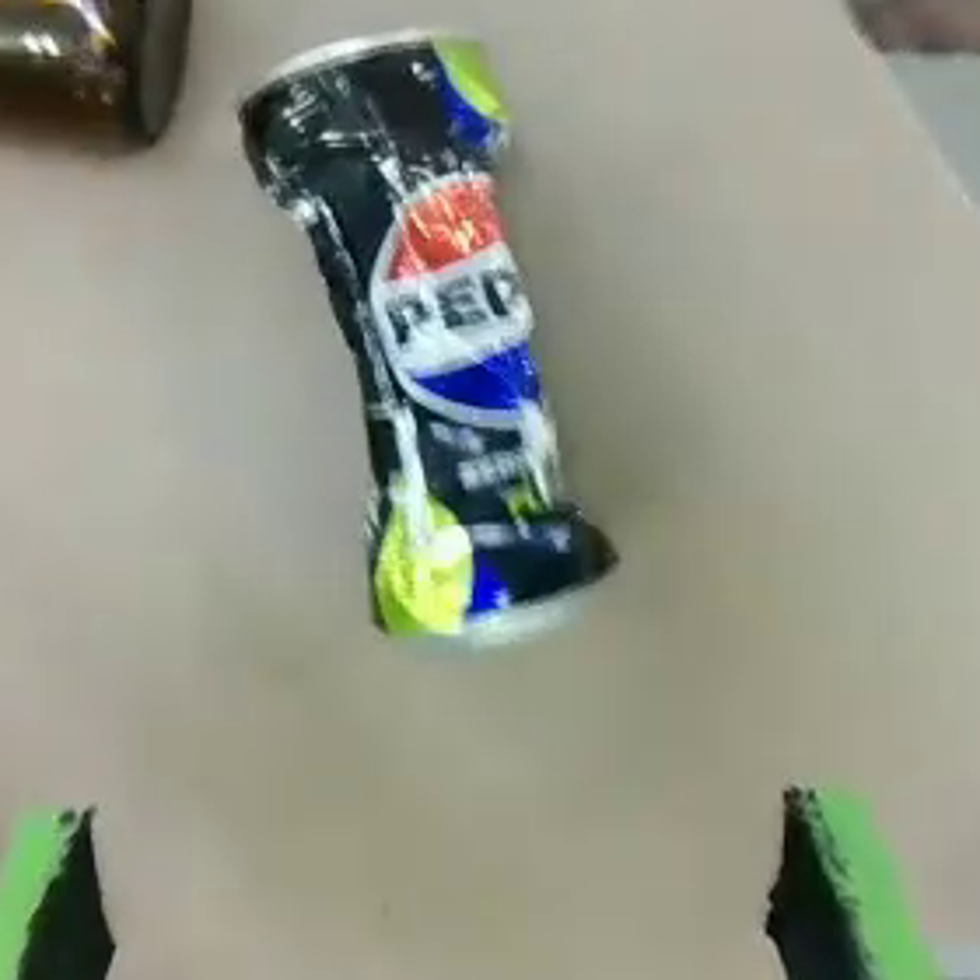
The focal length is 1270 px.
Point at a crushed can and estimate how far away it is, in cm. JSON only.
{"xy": [439, 386], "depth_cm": 22.8}
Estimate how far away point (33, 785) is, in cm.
27.5
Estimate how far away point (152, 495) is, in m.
0.27
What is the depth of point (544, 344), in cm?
27.5
